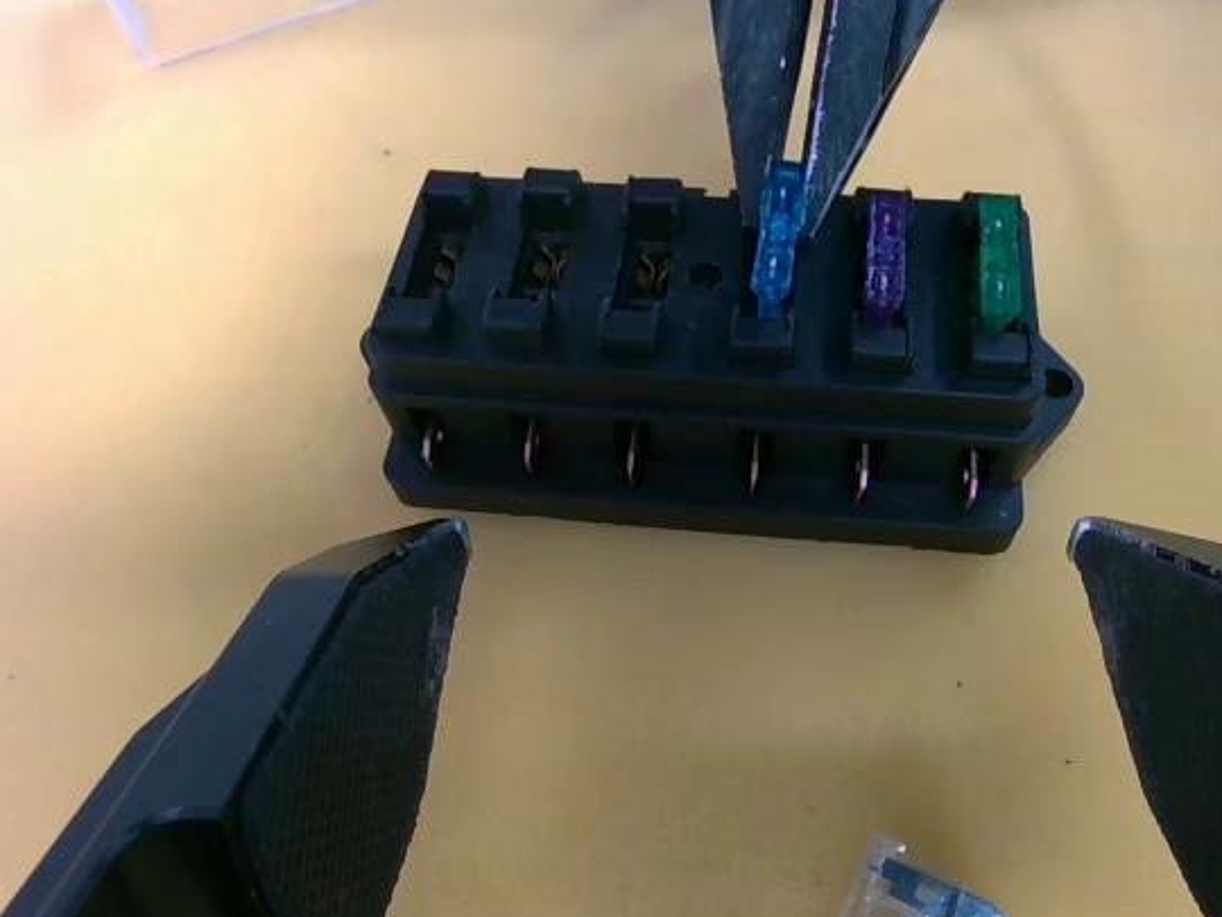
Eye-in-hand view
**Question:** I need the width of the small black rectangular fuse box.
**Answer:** roughly 0.049 m

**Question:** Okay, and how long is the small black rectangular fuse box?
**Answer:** roughly 0.102 m

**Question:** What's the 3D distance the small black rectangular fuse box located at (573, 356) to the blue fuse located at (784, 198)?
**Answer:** roughly 0.034 m

